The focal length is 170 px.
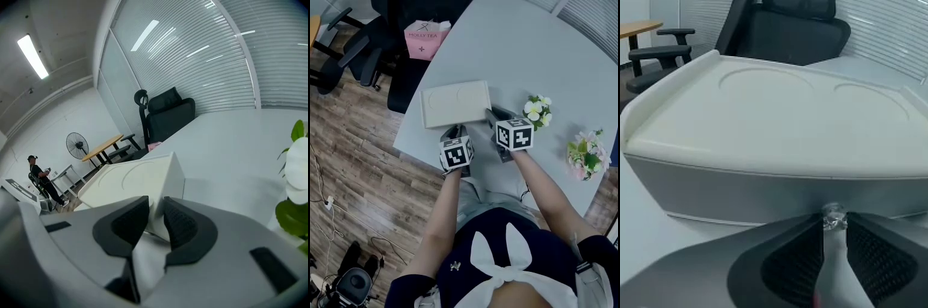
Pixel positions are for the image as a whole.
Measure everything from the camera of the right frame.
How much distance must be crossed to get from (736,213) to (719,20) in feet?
4.729

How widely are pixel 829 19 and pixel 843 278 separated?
857mm

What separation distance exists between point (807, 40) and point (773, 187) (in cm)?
74.6

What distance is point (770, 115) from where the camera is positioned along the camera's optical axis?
0.116 metres

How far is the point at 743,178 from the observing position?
8.4 centimetres

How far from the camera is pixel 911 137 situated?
0.325 ft

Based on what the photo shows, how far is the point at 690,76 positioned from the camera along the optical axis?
0.130 metres

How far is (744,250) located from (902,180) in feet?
0.340

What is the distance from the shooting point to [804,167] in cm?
9.4

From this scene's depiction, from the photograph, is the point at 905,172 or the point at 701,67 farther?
the point at 701,67

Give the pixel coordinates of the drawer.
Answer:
(737, 190)

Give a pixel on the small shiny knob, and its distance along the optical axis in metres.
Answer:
(832,214), 0.104 metres

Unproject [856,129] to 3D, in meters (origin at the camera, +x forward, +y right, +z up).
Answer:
(0.107, 0.058, 0.017)

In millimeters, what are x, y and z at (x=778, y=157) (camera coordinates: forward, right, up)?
(81, 2, -2)

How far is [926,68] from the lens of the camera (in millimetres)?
462

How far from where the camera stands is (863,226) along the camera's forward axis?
0.077 metres

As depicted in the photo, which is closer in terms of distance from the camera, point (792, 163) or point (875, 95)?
point (792, 163)

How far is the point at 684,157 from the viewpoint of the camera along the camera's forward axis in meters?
0.082

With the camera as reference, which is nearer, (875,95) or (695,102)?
(695,102)
